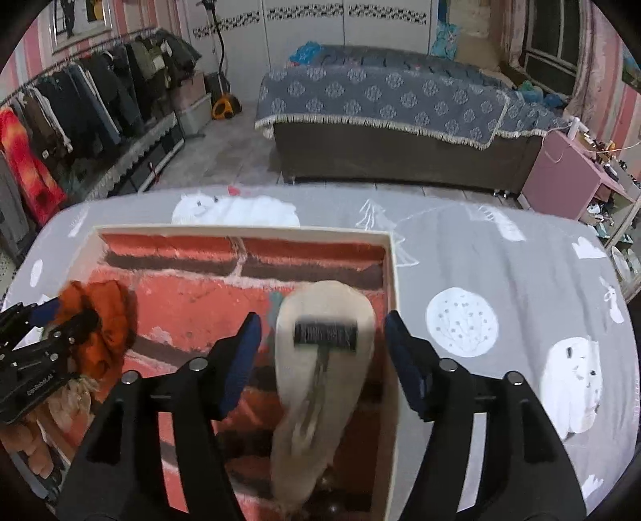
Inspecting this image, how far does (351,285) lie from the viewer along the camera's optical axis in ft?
0.588

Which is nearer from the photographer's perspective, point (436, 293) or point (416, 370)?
point (416, 370)

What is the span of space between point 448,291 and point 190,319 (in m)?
0.200

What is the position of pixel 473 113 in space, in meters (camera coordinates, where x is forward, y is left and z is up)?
(0.930, -0.785, 0.723)

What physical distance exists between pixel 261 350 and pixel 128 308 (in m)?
0.139

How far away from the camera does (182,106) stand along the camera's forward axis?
187.1 centimetres

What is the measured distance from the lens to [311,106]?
102.3cm

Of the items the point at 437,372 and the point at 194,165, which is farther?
the point at 194,165

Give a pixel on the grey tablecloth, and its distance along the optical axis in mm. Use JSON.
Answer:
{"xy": [501, 281], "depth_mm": 168}

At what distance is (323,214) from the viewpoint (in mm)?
228

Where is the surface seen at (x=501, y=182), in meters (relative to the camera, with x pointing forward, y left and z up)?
(1.220, -1.163, 0.464)

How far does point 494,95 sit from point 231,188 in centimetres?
136.9

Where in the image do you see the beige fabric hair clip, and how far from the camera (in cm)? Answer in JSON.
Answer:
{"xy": [321, 361], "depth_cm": 11.8}

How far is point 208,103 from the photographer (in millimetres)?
2256

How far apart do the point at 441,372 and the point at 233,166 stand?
1.891 meters

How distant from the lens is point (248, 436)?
0.117 metres

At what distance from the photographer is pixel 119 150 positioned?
1146mm

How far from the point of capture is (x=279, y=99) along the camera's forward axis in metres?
0.999

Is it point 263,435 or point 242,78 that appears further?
point 242,78
